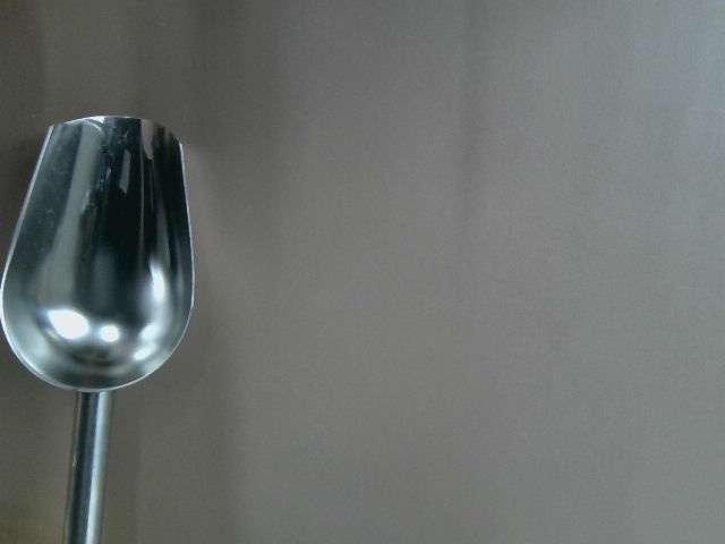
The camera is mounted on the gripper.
Estimate the camera's range to the metal scoop seen at (97, 272). [inches] Answer in a sentence.
=> That's 10.9 in.
distance the metal scoop seen at (97, 272) and the spot at (74, 215)
[inches] Tell me briefly.
=> approx 1.2 in
Is the spot at (332, 142) out past 5 in from the camera?
=> yes
